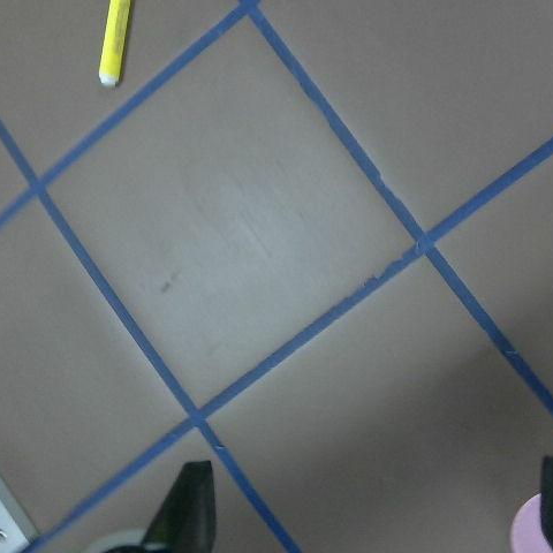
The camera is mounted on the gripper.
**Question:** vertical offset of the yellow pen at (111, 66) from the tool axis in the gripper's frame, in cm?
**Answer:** It's 20.2 cm up.

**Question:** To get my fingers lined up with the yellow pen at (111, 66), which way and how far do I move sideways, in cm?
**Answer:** About 20.0 cm left.

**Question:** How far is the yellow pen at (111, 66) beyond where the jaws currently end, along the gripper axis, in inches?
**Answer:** Close to 12.2 in.

